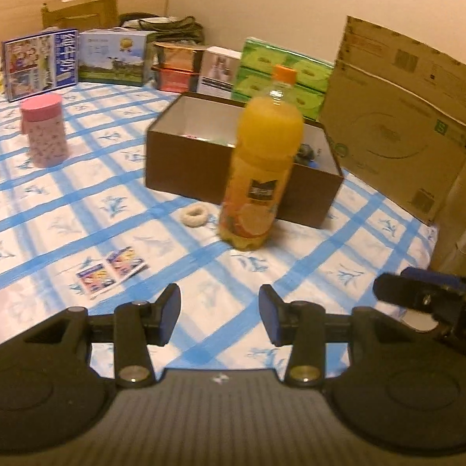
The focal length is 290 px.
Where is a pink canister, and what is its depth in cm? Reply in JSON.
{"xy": [43, 114], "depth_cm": 45.8}
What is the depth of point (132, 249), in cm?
41.8
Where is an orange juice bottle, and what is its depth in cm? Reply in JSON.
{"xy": [270, 126], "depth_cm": 34.3}
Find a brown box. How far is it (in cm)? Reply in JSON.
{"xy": [88, 10], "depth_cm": 117.0}
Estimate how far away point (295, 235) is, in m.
0.506
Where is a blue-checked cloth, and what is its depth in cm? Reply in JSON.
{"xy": [34, 224], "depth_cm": 41.1}
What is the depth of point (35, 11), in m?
1.066
